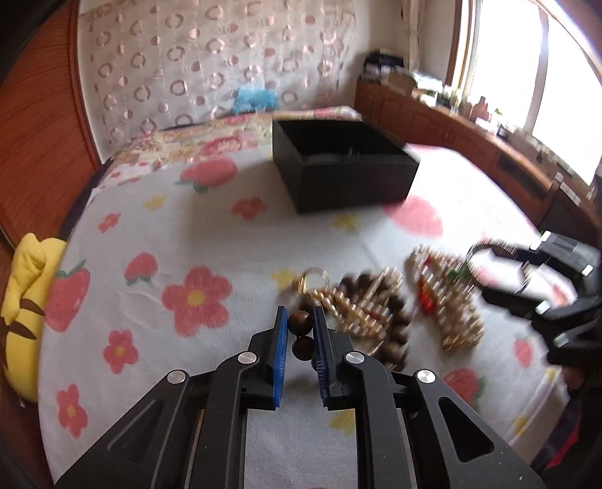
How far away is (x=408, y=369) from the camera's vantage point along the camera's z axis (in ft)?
0.414

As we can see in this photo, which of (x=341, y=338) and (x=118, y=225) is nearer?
(x=341, y=338)

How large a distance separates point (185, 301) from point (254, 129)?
115.1cm

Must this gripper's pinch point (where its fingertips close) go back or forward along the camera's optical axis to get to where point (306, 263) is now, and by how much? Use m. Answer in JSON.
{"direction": "forward", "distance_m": 0.048}

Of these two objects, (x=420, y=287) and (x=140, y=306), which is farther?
(x=420, y=287)

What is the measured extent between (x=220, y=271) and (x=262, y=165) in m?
0.163

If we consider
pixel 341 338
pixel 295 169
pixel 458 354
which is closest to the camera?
pixel 341 338

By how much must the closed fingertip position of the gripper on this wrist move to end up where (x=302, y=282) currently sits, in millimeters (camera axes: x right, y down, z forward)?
(2, -16, 33)

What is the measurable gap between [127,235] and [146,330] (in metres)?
0.115

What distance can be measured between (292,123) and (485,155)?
4.211ft

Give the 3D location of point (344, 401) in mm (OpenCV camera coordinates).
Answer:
(14, 47, 63)

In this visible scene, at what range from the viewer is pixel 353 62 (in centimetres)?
153.3

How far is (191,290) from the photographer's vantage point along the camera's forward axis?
0.156 m

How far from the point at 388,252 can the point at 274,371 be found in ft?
0.496

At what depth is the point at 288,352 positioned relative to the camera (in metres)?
0.133

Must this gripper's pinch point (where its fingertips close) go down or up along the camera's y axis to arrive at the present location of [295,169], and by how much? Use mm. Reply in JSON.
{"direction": "up", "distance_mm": 109}

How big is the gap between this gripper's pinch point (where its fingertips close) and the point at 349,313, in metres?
0.031

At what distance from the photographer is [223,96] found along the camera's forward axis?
4.985 feet

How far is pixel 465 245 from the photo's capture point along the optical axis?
203 mm

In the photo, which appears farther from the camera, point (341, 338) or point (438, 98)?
point (438, 98)

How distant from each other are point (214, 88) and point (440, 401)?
83.22 inches

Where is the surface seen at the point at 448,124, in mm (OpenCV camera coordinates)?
(922, -820, 1056)

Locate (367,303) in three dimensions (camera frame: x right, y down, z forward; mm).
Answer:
(43, 30, 141)

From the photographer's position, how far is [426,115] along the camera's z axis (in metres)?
1.186

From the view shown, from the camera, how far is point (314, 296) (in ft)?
0.488

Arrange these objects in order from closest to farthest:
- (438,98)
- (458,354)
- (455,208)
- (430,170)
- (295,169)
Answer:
(458,354) < (295,169) < (455,208) < (430,170) < (438,98)

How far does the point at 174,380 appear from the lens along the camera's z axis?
2.39 inches
